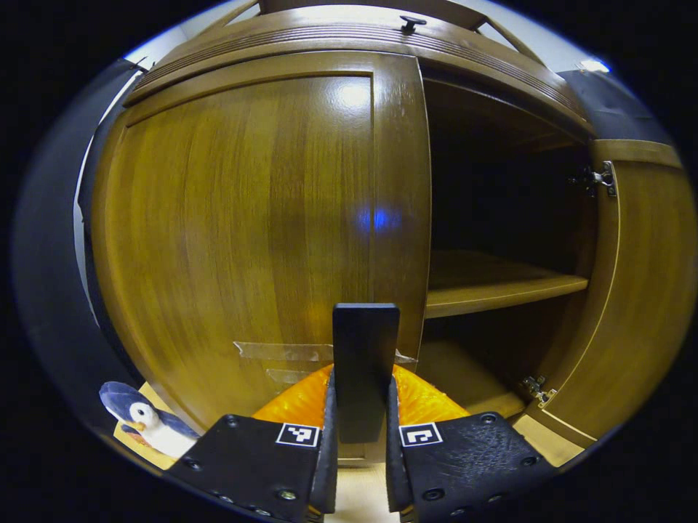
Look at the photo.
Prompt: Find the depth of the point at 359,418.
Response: 12.0 cm.

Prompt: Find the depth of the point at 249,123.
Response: 11.7 cm.

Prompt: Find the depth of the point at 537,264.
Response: 27.2 cm.

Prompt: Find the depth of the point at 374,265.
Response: 14.4 cm.

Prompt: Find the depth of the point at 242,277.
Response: 14.2 cm.

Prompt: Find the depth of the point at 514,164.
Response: 28.9 cm.

